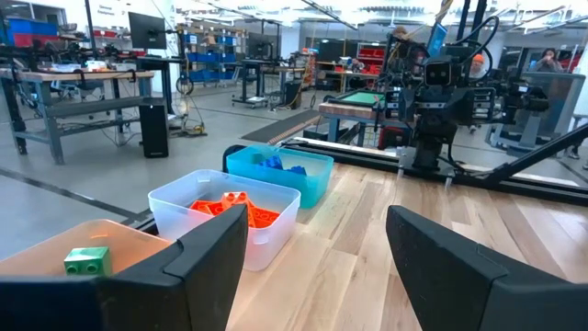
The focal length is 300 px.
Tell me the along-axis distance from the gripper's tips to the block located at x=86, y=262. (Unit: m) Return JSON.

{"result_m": 0.122}

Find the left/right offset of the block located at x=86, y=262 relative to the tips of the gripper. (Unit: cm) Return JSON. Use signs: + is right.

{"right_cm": -19.9}

